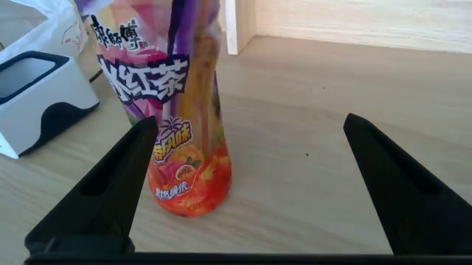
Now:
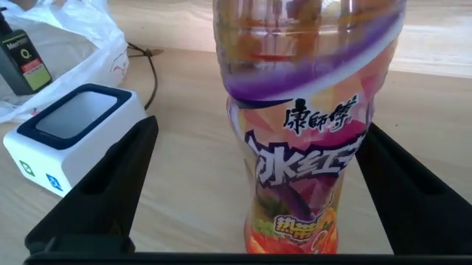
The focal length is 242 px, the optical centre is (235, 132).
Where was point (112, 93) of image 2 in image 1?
[51, 59]
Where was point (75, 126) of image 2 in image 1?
[11, 88]
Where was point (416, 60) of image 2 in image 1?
[351, 29]
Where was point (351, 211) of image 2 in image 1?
[254, 154]
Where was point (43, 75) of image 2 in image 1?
out of view
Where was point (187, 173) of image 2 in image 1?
[121, 130]
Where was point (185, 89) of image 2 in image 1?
hidden
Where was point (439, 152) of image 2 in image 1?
[346, 106]
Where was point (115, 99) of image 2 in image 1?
[53, 63]
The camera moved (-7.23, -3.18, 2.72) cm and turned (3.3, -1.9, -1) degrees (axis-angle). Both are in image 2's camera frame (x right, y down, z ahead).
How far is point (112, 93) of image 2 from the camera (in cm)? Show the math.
Match in image 1: (51, 59)
Lens distortion: small
Without the rotation = (51, 59) rotated by (-3.3, 1.9, 1) degrees = (67, 73)
Disparity in x = 67 - 112 = -45 px
Pixels from centre = 67 - 235 = -168 px
Depth = (focal length * move right - pixels from centre * move ahead) / disparity = (242 * (-7.23) - (-168) * 2.72) / (-45) = (-1749.66 - (-456.96)) / (-45) = -1292.7 / (-45) = 28.7 cm
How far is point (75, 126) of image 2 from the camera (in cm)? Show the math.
Match in image 1: (11, 88)
Lens distortion: small
Without the rotation = (11, 88) rotated by (-3.3, 1.9, 1) degrees = (28, 100)
Disparity in x = 28 - 75 = -47 px
Pixels from centre = 28 - 235 = -207 px
Depth = (focal length * move right - pixels from centre * move ahead) / disparity = (242 * (-7.23) - (-207) * 2.72) / (-47) = (-1749.66 - (-563.04)) / (-47) = -1186.62 / (-47) = 25.2 cm
